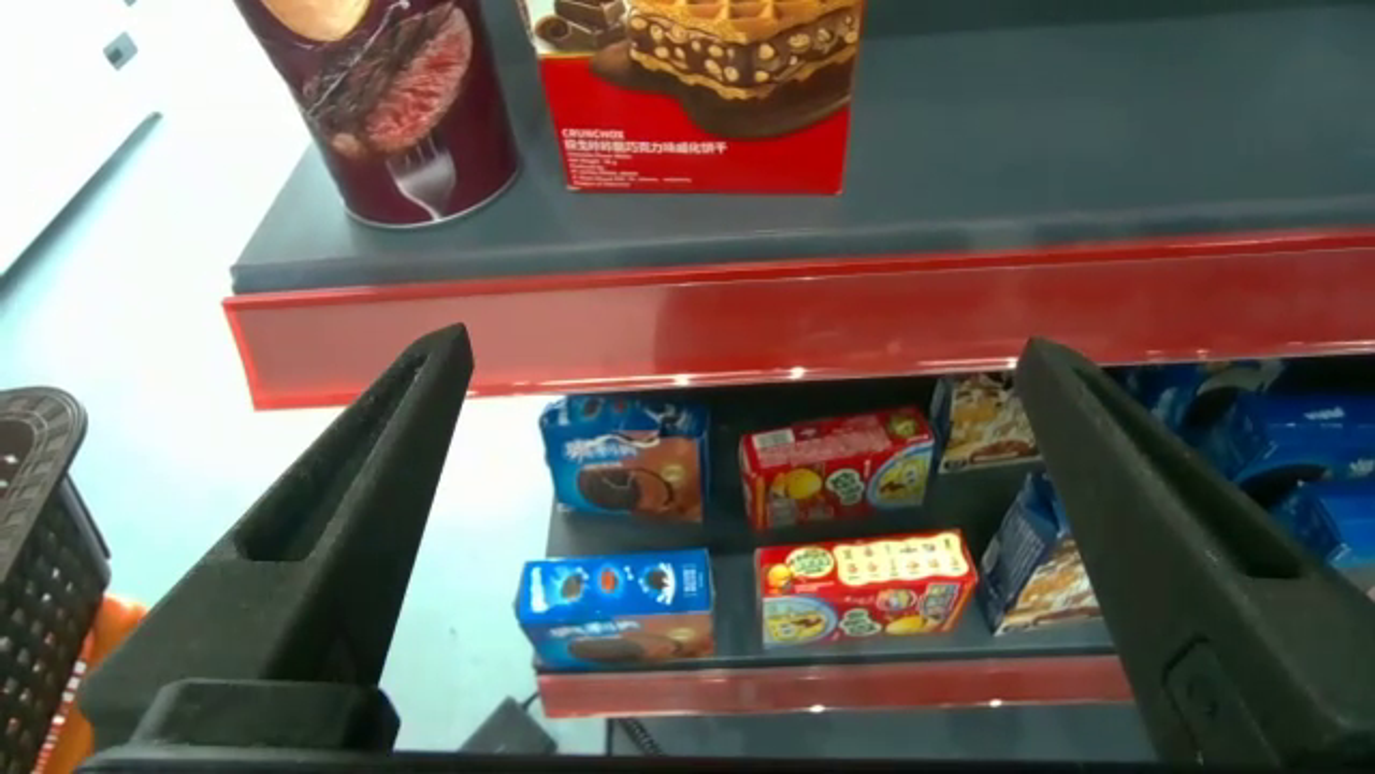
1. Is there a red box in view?
Yes.
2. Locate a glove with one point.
Not visible.
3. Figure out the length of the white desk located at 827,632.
Not visible.
